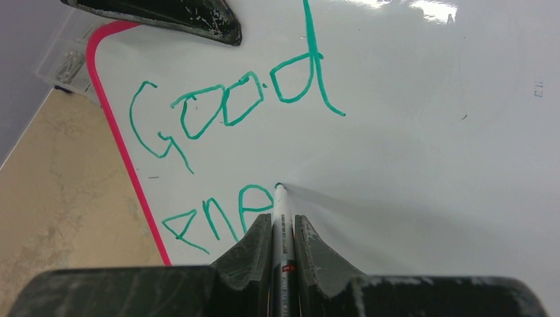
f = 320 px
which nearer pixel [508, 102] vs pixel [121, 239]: pixel [508, 102]
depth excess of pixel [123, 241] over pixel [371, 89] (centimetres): 22.1
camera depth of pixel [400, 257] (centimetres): 18.8
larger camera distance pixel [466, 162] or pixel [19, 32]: pixel [19, 32]
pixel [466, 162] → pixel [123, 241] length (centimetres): 37.6
